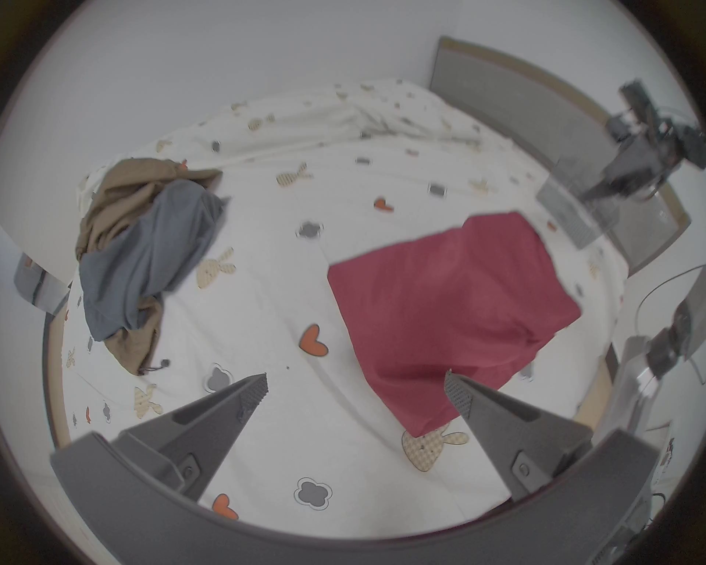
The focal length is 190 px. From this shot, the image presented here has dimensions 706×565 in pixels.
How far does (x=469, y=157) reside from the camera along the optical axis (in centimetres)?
46.4

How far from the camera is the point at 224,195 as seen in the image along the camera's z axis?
0.370 metres

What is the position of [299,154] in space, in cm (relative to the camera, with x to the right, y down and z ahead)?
(-14.1, -34.5, 43.9)

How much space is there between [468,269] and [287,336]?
0.757ft

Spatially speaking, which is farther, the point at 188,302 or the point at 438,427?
the point at 188,302

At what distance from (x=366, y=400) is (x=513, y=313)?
196mm

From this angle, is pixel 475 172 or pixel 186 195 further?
pixel 475 172

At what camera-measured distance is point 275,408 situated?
196mm

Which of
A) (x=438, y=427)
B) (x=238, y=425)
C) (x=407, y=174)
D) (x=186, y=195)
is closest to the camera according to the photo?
(x=238, y=425)

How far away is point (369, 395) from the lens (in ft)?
0.676

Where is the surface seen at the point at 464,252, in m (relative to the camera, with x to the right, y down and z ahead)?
(0.131, -0.036, 0.202)

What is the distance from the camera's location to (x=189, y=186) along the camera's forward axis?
265mm

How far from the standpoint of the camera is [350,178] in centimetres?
38.5

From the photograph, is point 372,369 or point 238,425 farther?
point 372,369

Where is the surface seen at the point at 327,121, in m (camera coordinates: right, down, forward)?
(-0.071, -0.459, 0.438)

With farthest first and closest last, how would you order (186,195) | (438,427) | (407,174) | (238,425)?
(407,174) > (186,195) > (438,427) > (238,425)

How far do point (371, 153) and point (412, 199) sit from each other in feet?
0.658

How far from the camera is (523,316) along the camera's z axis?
17.5 centimetres

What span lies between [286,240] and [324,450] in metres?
0.307

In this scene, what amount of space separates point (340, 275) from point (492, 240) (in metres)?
0.217

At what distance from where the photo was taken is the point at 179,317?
0.241 m

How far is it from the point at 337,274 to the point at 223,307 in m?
0.180

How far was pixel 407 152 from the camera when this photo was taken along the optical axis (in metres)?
0.447
